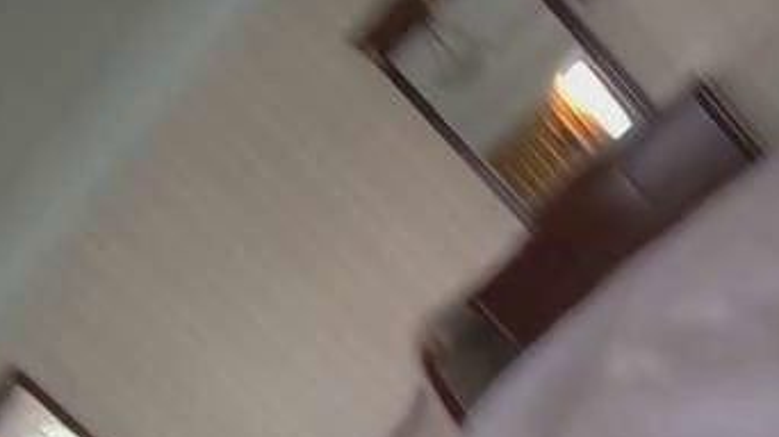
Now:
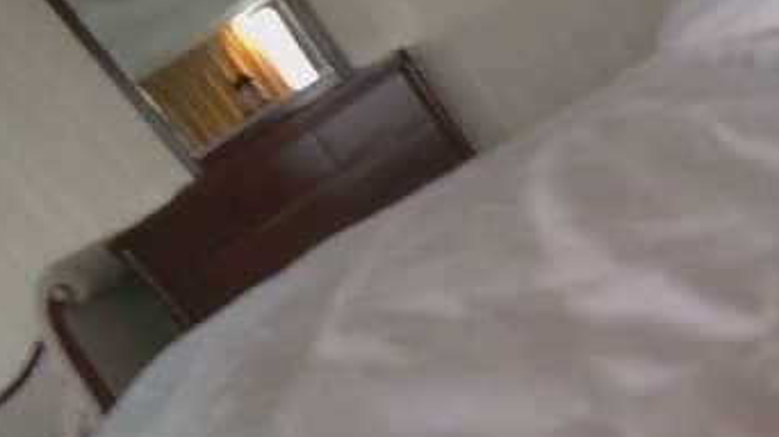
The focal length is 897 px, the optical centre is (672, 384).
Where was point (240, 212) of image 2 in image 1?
[567, 254]
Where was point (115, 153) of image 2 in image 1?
[466, 217]
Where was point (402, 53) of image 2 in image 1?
[697, 83]
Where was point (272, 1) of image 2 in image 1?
[583, 59]
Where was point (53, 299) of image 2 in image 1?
[428, 353]
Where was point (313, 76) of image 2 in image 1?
[627, 121]
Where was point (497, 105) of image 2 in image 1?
out of view
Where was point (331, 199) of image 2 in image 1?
[644, 231]
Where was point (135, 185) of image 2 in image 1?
[483, 242]
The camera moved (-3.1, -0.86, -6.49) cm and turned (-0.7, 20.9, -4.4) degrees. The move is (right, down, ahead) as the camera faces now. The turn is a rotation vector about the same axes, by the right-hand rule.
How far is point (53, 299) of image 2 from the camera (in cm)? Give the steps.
Same point in image 1: (428, 353)
Lens distortion: too large to triangulate
Depth by eye ≈ 261.0 cm
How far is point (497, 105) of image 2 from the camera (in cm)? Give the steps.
Same point in image 1: out of view, so can't triangulate
Depth by eye ≈ 335.2 cm
